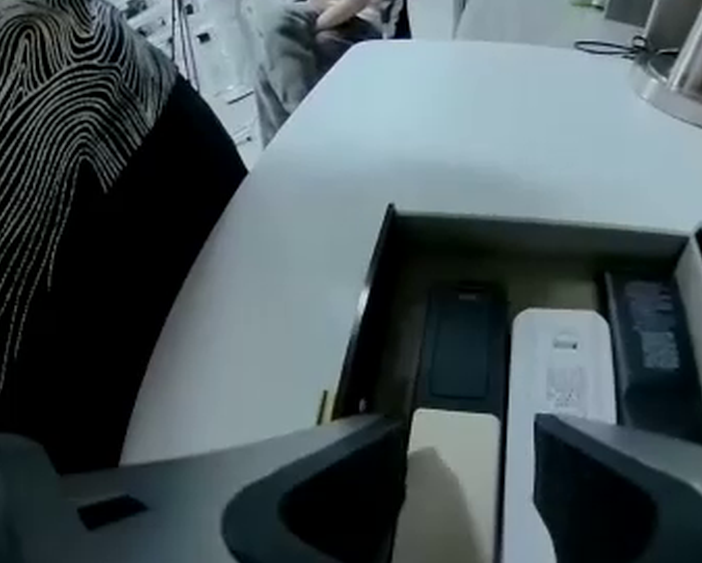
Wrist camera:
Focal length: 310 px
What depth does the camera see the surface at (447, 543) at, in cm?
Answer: Close to 10.4cm.
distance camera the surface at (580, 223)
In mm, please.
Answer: Depth: 131mm.
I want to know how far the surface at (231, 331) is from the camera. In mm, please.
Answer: 219mm, roughly.
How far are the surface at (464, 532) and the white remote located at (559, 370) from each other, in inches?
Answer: It's about 3.2in.
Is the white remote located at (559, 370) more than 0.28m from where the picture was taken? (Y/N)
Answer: N
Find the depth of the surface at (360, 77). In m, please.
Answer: 0.361m or so.
